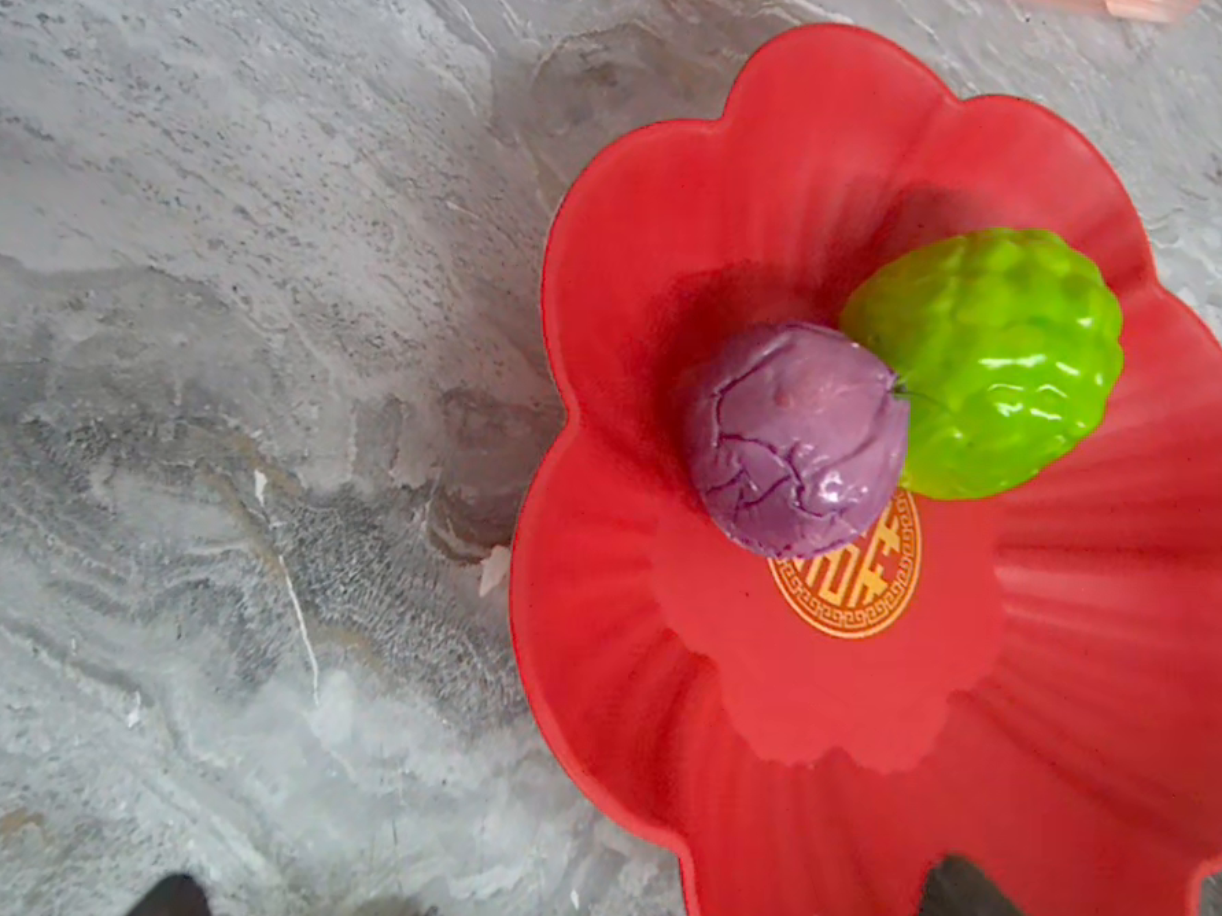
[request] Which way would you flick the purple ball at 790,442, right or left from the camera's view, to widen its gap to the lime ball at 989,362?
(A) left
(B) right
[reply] A
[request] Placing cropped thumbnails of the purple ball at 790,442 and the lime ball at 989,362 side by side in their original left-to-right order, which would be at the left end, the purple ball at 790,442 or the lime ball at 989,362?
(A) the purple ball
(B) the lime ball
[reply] A
